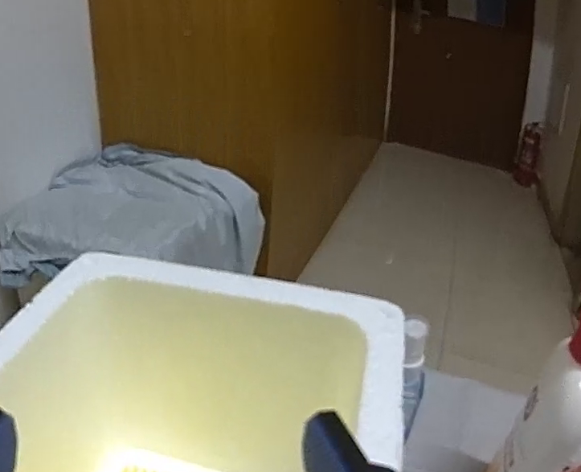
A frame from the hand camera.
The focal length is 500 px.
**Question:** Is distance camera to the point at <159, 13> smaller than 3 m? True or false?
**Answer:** true

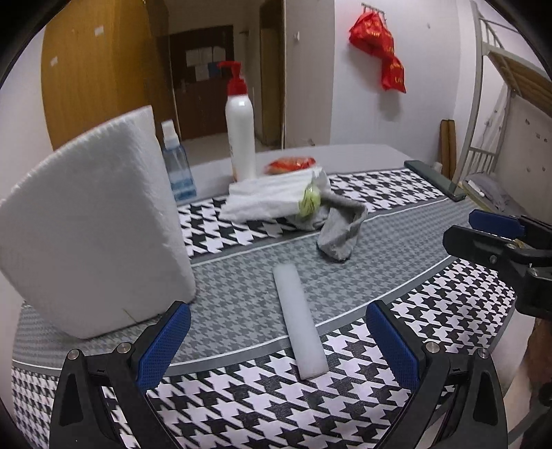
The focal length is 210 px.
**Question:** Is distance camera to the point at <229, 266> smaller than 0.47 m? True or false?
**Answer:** true

